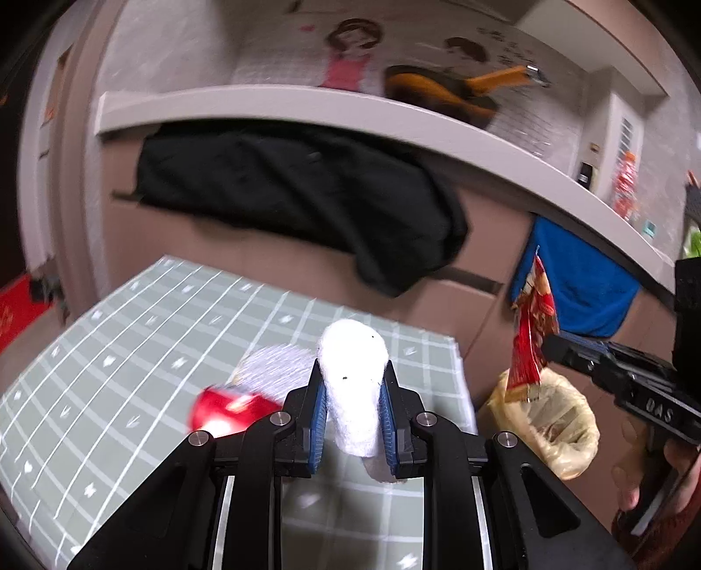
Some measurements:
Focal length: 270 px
**Question:** When you look at this photo, can you tell me which of the two, point [356, 218] or point [210, 233], is positioned farther away from the camera that took it?
**Answer:** point [210, 233]

**Question:** how far point [267, 340] from point [356, 218]
I need it in metres. Digits only.
**Answer:** 0.213

**Question:** Depth order question: does point [523, 210] come after point [157, 403] going away from the camera?
**Answer:** yes

**Question:** What depth does the camera see point [267, 340] at, in metres? Digits only.
**Answer:** 0.352

**Question:** Checking: how far is point [541, 421] from my camera right now, in metres? Digits only.
**Answer:** 0.411

**Question:** Let me know the depth of point [276, 208]. I need it in metres. Digits only.
**Answer:** 0.378

**Question:** Straight-line distance, point [210, 233] to point [523, 210], in metres? Digits only.
**Answer:** 0.540

